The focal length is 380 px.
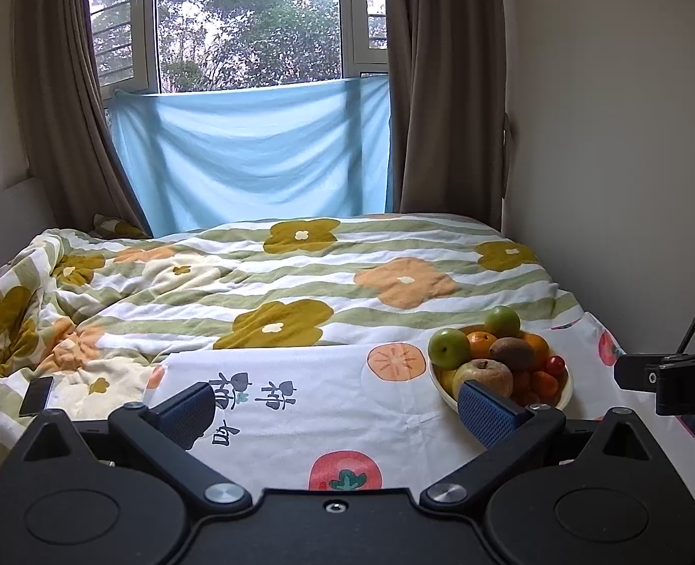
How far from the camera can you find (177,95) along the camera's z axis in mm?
1428

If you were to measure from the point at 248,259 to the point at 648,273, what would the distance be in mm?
1258

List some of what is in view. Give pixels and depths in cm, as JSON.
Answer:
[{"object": "white printed cloth", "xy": [321, 403], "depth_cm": 45.2}, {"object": "floral quilt", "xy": [291, 277], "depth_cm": 111.4}, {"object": "phone", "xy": [37, 395], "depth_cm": 64.3}, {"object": "bowl", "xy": [564, 391], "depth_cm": 41.0}]

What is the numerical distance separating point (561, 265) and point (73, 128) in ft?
6.96

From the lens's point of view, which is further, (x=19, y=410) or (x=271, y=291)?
(x=271, y=291)

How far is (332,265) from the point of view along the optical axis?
3.826 feet

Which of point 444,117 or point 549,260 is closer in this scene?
point 549,260

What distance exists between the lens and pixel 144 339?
0.87m

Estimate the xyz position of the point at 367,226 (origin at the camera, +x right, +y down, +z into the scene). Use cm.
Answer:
(7.6, -20.8, 139.1)

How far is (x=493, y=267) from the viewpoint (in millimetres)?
1137

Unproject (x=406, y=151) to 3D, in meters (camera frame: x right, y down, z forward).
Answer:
(0.253, -0.561, 1.534)

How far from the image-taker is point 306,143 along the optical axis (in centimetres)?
163.4

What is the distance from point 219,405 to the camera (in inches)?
17.52

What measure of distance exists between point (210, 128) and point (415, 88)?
909 mm

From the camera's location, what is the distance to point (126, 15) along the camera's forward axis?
118.5 cm

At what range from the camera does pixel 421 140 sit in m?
1.50

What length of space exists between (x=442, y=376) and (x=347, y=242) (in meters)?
0.90

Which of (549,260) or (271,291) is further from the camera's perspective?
(549,260)
